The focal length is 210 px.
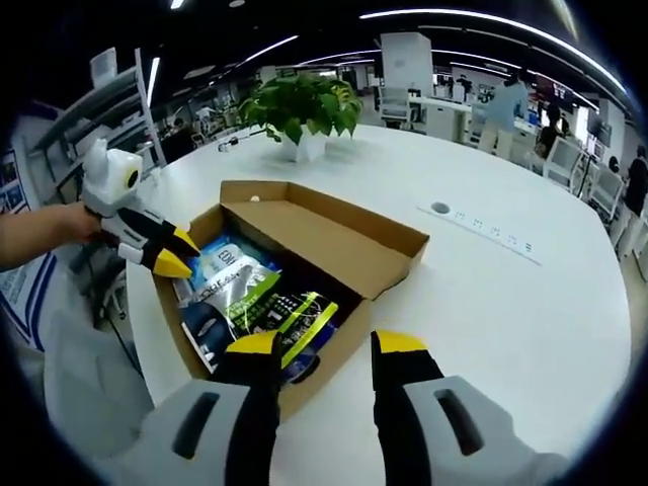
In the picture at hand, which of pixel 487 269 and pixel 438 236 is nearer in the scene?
pixel 487 269

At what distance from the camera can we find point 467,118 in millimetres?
2241

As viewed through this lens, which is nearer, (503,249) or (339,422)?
(339,422)

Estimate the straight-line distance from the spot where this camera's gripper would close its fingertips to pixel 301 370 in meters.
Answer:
0.05

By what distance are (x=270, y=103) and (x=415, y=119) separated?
120.81 inches

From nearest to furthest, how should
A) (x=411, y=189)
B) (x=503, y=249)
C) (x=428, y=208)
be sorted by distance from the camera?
(x=503, y=249) → (x=428, y=208) → (x=411, y=189)

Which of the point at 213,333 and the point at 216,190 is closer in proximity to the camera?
the point at 213,333

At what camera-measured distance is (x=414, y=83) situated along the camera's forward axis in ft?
12.67

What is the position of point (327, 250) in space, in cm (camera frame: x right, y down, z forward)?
(0.3, 1.3, 24.3)

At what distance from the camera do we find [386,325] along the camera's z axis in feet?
0.77

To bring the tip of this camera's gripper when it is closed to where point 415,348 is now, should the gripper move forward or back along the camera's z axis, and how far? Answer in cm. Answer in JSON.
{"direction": "back", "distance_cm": 4.6}

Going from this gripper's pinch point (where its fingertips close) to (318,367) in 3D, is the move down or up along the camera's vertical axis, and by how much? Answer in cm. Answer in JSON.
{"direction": "down", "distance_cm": 4.0}

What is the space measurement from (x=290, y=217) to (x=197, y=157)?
3.775 ft

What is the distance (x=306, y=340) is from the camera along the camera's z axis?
0.16m

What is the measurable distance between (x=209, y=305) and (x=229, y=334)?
2.03 inches

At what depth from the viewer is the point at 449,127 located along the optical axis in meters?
2.24

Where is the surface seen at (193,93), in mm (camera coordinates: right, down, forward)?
(-3702, -4120, 4118)

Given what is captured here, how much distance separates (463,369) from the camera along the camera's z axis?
169mm

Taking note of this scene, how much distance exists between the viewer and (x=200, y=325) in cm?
18.0

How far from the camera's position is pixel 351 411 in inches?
6.38

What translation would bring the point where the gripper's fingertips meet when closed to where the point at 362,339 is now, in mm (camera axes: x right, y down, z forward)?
(30, 54, 85)

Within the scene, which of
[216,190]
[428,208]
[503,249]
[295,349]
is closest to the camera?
[295,349]

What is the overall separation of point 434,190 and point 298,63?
21.894ft

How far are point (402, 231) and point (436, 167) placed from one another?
388 mm

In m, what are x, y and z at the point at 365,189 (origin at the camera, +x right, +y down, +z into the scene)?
(0.092, -0.114, 0.478)

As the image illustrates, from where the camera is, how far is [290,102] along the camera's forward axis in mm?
490

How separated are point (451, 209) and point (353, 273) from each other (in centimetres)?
31.4
